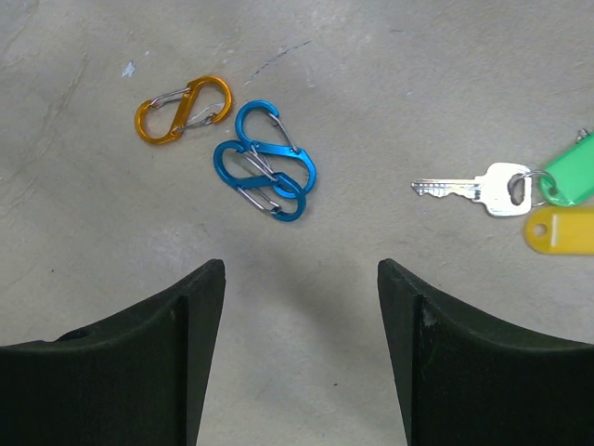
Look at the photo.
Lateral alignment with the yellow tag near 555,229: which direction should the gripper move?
right
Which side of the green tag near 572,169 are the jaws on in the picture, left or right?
left
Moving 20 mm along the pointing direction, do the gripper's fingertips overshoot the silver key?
no
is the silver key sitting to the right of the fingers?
yes
